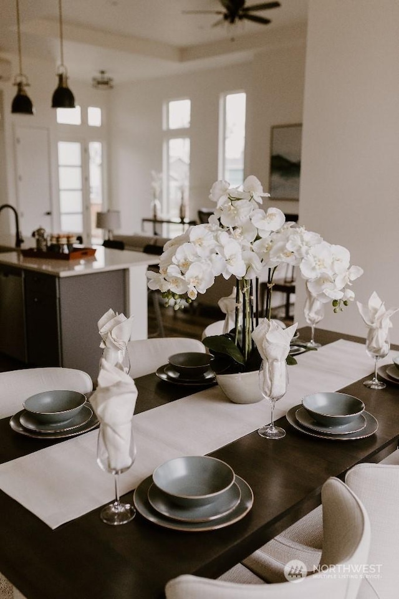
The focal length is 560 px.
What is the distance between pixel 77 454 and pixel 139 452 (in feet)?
0.51

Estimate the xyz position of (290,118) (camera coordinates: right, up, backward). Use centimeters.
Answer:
(121, 242, -747)

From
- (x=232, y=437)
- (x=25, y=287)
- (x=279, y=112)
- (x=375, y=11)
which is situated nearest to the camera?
(x=232, y=437)

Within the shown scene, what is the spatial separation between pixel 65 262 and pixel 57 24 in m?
4.40

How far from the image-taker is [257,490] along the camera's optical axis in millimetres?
1242

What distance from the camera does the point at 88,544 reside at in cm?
105

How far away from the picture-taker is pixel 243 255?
5.02 ft

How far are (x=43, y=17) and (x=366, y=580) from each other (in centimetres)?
722

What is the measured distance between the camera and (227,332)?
6.22ft

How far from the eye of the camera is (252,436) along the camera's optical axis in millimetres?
1507

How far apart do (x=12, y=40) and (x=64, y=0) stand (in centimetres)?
160

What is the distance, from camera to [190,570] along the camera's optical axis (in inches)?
38.3

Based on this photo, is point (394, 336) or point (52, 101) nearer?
point (394, 336)

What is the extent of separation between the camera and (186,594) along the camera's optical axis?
850 mm

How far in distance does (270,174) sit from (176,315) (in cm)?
269

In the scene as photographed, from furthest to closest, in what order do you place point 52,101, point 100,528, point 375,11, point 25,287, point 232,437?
point 52,101 > point 25,287 > point 375,11 > point 232,437 > point 100,528

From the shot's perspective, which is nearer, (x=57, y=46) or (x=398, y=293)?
(x=398, y=293)

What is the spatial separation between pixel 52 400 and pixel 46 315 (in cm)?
227

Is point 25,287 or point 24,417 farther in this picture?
point 25,287

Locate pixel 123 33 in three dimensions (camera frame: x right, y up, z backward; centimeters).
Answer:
(-103, 359, -754)

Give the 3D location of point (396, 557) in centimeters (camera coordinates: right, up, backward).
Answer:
(44, -57, -124)

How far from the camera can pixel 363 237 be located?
11.3 feet

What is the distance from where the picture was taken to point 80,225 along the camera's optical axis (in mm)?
10227
